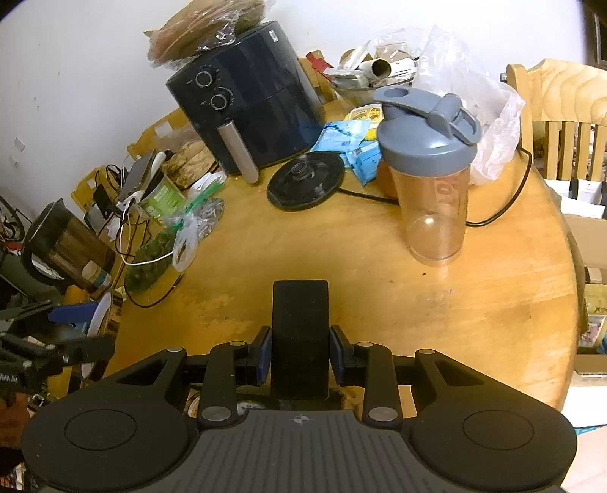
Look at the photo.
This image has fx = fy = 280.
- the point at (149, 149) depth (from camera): 919 mm.
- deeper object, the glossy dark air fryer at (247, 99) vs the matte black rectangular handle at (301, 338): The glossy dark air fryer.
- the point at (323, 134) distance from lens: 550 mm.
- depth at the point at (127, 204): 515 mm.
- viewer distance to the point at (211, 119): 487 mm.
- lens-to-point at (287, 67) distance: 454 mm.
